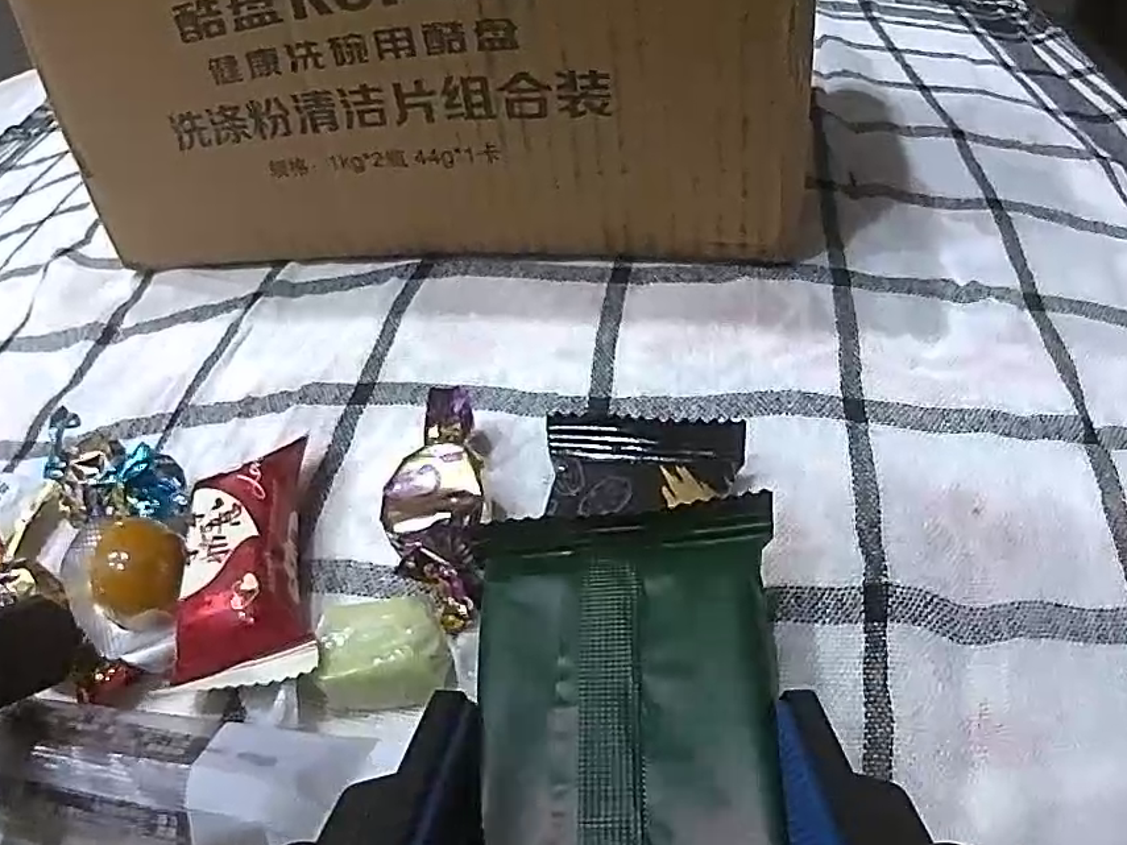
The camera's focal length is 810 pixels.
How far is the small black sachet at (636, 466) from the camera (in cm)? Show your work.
Real size ≈ 3.8 cm
Opposite edges: (552, 466), (742, 466)
Size in pixels = 742 − 552 = 190 px
Distance from the camera = focal length × real size / size in pixels = 810 × 3.8 / 190 = 16.2 cm
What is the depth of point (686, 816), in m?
0.104
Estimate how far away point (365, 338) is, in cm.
21.1
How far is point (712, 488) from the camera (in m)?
0.158
